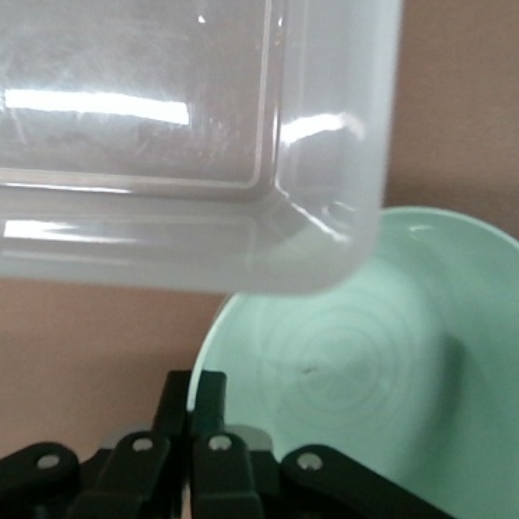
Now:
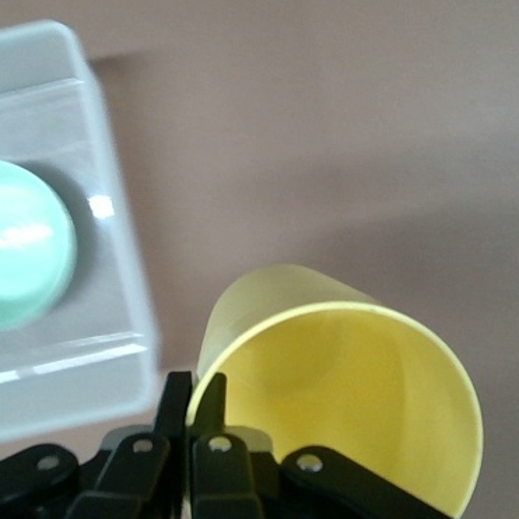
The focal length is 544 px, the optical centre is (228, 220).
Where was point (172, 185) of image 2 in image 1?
out of view
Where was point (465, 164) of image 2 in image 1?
out of view
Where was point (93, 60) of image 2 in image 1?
out of view
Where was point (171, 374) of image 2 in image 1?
on the gripper
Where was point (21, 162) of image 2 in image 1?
out of view
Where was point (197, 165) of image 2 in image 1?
out of view
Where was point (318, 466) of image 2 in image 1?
on the gripper
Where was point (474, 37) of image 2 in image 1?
out of view
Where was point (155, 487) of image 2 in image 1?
on the gripper
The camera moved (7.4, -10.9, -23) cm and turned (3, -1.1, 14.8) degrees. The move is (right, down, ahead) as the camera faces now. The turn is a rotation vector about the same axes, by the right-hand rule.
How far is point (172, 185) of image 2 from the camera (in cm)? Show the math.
Same point in image 1: out of view, so can't triangulate
Depth by eye ≈ 42.3 cm
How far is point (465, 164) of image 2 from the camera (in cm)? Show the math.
Same point in image 1: out of view, so can't triangulate
Depth by eye ≈ 42.3 cm
